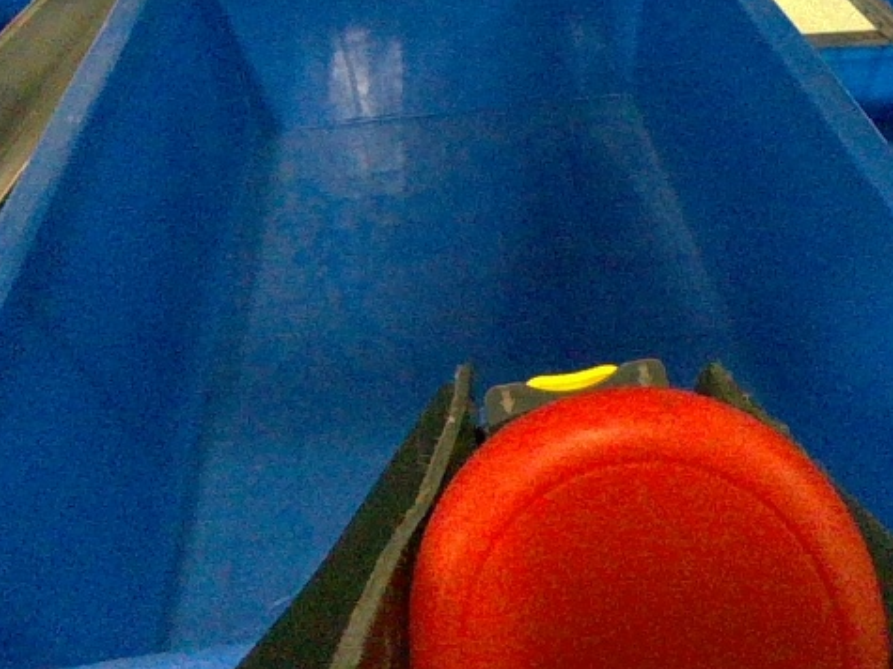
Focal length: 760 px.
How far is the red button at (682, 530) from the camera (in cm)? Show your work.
True size: about 3.6 cm
Endpoints: (425, 530), (858, 530)
Size in pixels = 858 - 425 = 433 px
Distance from the camera = focal length * true size / size in pixels = 760 * 3.6 / 433 = 6.3 cm
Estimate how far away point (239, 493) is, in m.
0.392
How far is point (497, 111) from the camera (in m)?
0.628
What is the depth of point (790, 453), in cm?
6.8
